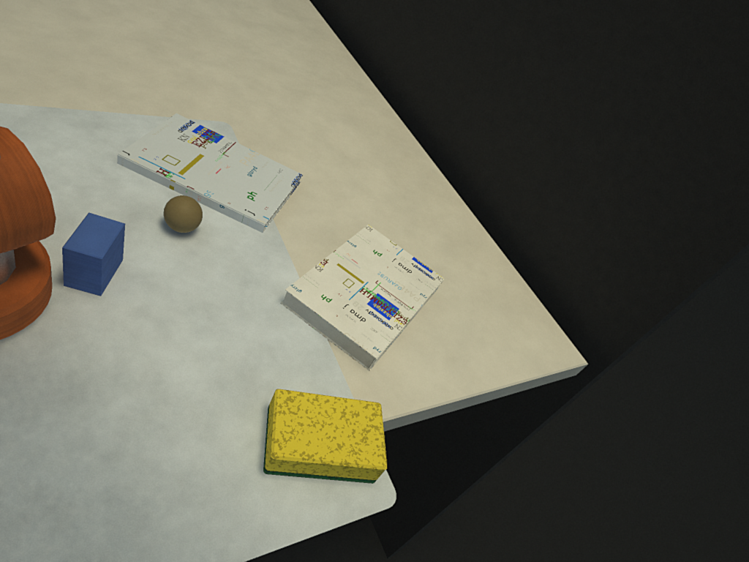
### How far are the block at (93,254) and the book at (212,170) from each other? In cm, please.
around 22.9 cm

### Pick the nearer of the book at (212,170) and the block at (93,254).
the block

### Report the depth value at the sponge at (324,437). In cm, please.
around 44.0 cm

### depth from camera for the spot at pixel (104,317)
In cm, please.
around 47.6 cm

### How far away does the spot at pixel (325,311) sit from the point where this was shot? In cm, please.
around 54.7 cm

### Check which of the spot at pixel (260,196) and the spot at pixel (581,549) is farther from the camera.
the spot at pixel (581,549)

